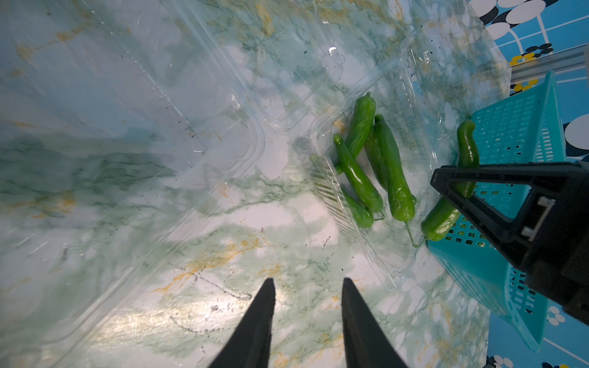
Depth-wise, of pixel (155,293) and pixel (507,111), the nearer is pixel (155,293).
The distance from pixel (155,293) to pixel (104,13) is 7 inches.
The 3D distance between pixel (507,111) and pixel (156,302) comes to 20 inches.
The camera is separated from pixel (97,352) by 5 inches.
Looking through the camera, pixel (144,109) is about 5 inches away.
